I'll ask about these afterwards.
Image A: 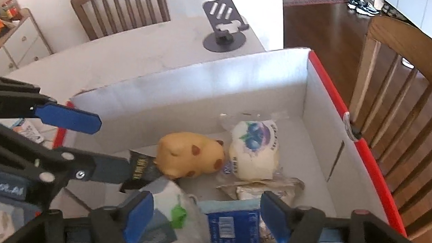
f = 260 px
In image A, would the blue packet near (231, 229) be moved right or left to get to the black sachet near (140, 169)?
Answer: Left
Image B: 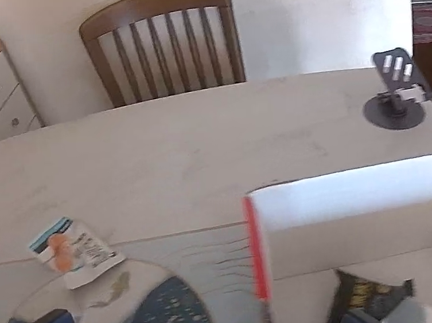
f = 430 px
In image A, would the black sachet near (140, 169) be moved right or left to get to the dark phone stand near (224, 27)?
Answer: Right
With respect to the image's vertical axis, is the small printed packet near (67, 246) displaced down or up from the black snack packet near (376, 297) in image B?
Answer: Up
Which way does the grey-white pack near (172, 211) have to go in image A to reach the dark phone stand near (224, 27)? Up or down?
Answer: Up
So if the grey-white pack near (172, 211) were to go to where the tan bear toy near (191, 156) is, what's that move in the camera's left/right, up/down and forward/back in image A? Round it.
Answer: Right: 1 centimetre, up: 4 centimetres, forward: 5 centimetres
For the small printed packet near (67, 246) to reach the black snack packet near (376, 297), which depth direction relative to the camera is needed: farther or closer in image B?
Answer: Closer
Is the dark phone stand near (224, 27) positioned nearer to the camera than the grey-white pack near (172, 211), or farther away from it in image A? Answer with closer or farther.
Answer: Farther
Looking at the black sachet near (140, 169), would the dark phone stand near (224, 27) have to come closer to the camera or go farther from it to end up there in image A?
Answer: Closer
